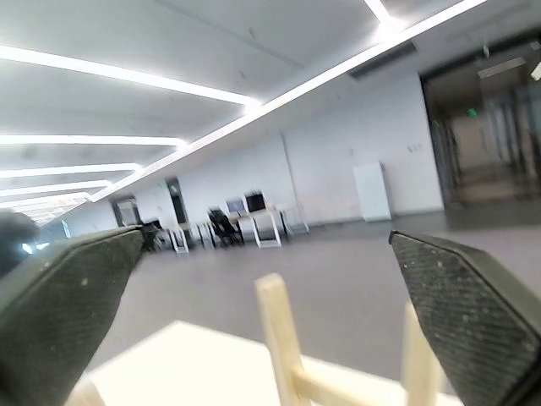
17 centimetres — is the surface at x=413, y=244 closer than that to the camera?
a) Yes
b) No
a)
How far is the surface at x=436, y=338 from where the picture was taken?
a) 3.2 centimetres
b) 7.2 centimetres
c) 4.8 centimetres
b)
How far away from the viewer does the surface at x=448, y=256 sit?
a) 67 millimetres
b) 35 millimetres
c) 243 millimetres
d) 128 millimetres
a)
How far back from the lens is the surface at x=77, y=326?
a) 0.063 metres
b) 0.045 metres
a)
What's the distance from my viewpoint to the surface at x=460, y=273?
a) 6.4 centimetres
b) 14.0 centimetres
a)
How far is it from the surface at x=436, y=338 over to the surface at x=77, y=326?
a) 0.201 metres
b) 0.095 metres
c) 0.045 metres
b)
